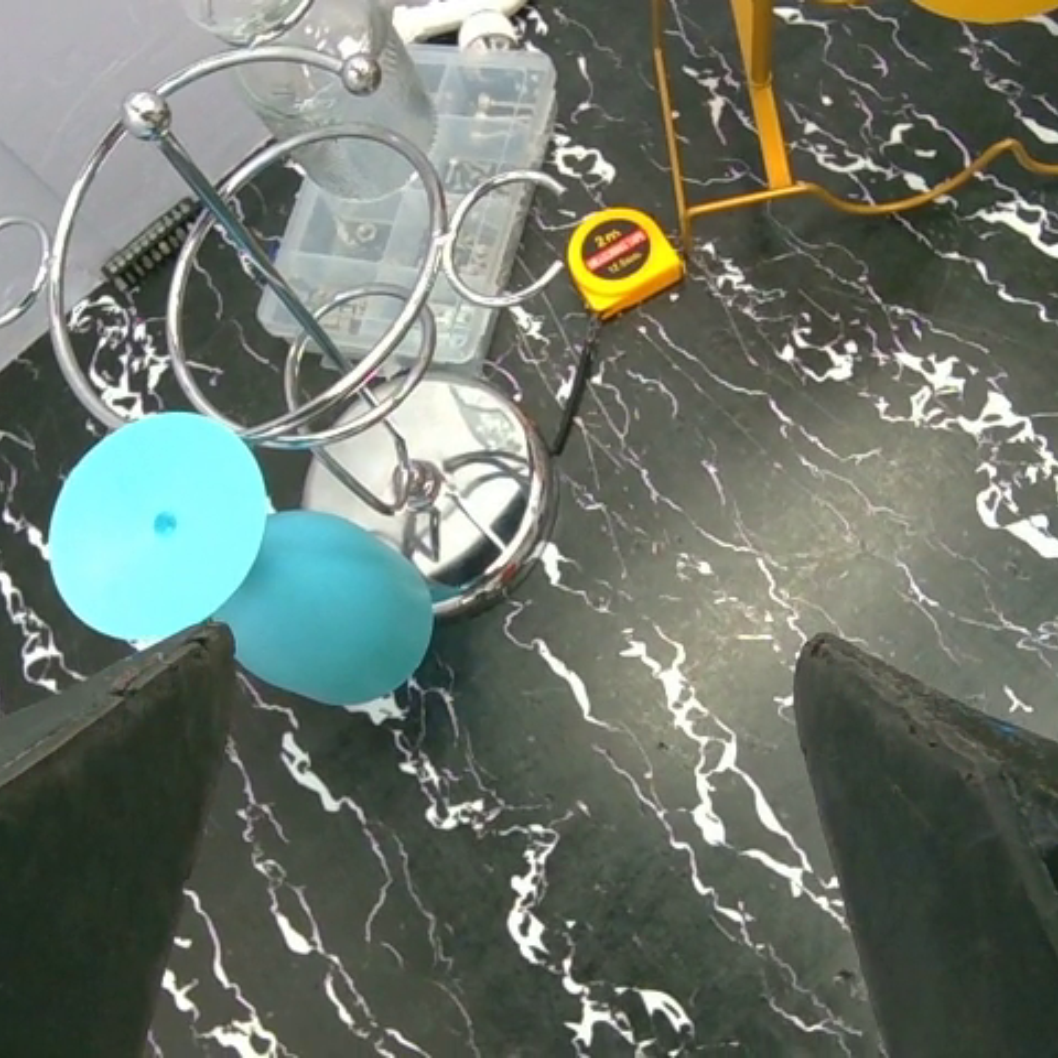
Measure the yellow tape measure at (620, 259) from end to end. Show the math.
Physical span ≈ 6.1 cm
Endpoints: (595, 212), (644, 301)
Span in the image = √((644 − 595)² + (301 − 212)²) = 102 px
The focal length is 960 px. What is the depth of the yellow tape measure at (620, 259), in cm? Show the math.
Depth = focal length × physical span / span in the image = 960 × 6.1 / 102 = 57.4 cm
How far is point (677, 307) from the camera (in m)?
0.552
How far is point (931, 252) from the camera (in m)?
0.529
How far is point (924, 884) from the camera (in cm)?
10.2
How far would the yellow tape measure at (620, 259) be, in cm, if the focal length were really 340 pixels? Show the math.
Depth = focal length × physical span / span in the image = 340 × 6.1 / 102 = 20.3 cm
